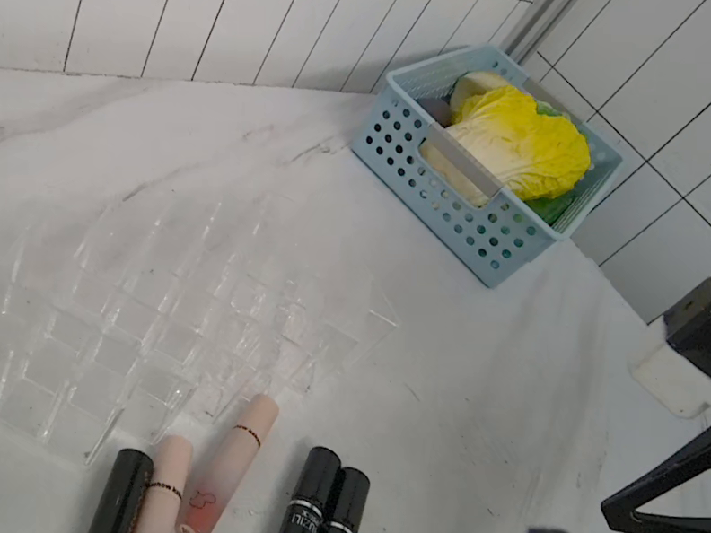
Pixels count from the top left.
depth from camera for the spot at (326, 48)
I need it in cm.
It's 65 cm away.

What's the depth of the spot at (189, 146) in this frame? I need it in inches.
I'd say 19 in.

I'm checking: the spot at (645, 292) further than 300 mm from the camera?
yes

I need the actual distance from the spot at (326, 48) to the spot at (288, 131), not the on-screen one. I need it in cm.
My estimate is 13 cm.

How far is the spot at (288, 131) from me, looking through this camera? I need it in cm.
That's 58 cm.

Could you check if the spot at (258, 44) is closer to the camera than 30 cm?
no

